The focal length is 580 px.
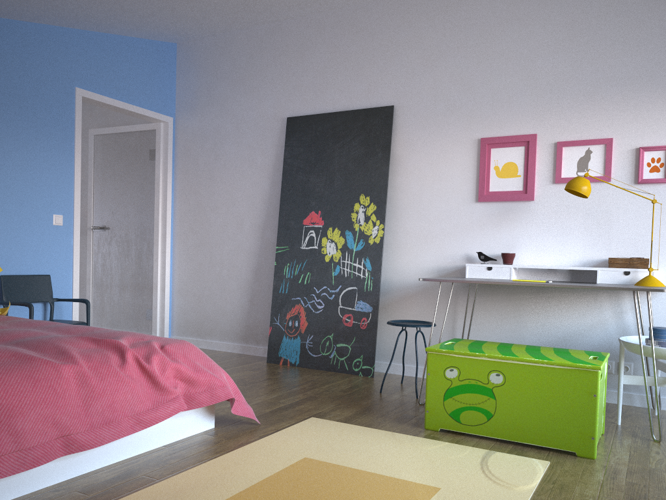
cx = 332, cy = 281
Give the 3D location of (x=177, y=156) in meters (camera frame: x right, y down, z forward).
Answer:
(-1.46, -1.17, 5.41)

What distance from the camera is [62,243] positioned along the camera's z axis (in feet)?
14.6

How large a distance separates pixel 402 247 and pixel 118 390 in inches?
100

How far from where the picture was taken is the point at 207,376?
8.59 feet

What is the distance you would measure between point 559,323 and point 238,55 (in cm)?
347

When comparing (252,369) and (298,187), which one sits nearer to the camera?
(252,369)

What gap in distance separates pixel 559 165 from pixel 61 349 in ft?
10.2

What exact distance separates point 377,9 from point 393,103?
738mm

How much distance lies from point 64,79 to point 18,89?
16.0 inches

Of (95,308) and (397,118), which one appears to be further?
(95,308)

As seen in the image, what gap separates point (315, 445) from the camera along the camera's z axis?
260cm

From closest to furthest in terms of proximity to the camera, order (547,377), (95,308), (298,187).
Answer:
(547,377)
(298,187)
(95,308)

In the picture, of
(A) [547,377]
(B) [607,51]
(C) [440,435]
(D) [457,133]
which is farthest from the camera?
(D) [457,133]

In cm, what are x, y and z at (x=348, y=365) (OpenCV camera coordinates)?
(11, 63, 430)

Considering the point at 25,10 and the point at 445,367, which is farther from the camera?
the point at 25,10

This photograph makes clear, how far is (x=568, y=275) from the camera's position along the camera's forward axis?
3.73m

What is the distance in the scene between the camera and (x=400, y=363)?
4337 millimetres

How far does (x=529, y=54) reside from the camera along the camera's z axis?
3.84 meters

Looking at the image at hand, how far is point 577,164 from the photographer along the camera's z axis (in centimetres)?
370

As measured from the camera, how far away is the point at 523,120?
3870mm

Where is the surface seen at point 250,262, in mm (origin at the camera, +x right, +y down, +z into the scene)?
(-715, -171, 5008)

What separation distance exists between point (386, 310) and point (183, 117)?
269 cm

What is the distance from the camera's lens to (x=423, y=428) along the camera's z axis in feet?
9.64
